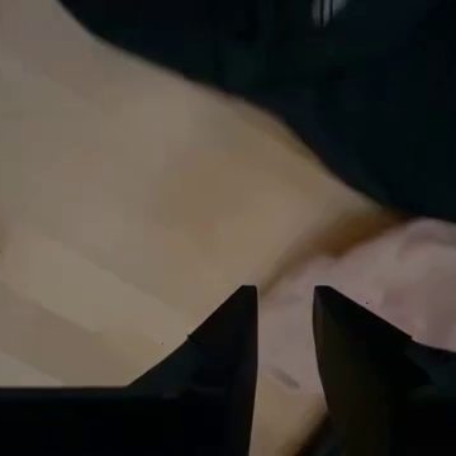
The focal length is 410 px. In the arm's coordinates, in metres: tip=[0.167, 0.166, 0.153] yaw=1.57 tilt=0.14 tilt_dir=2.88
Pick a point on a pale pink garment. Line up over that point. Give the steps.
Pale pink garment: pixel (431, 276)
Going straight down, the gripper lands at: (254, 202)
Gap right in the image: about 0.100 m
Gap up in the image: about -0.036 m
Image right, in the arm's axes = (cos(yaw), sin(yaw)) = (cos(1.57), sin(1.57)) = (0.001, 1.000)
Image up, in the arm's axes = (-sin(yaw), cos(yaw)) = (-1.000, 0.001)
Move = gap right * image right + gap up * image up = 0.100 * (0.001, 1.000) + (-0.036) * (-1.000, 0.001) = (0.036, 0.100) m
Target = tip + move = (0.167, 0.166) + (0.036, 0.100) = (0.203, 0.266) m
Distance to move = sqrt(0.036^2 + 0.100^2) = 0.106 m
Lined up before the move (within 0.02 m)? 0.106 >= 0.02, so no
